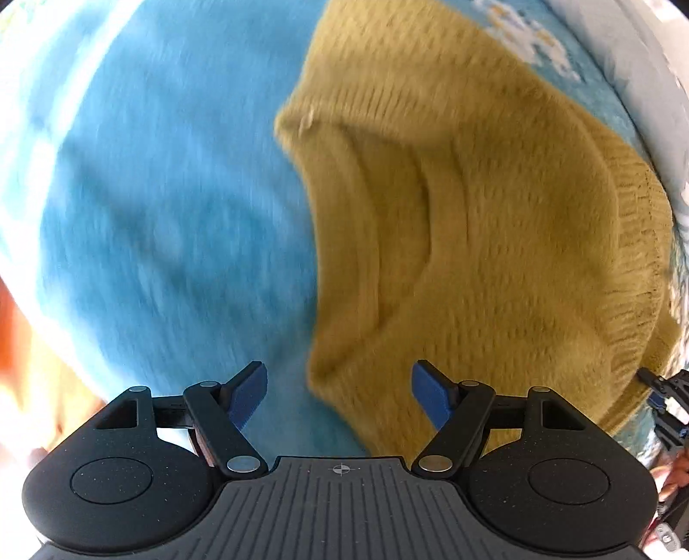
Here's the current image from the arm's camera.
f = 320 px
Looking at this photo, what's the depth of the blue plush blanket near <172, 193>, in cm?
16.5
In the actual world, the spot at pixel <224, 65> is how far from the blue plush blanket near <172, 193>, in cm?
9.5
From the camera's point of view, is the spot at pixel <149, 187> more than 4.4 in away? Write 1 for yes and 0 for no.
1
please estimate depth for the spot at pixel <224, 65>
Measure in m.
0.169
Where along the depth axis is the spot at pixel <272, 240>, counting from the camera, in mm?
181
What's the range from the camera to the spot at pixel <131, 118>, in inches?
6.1
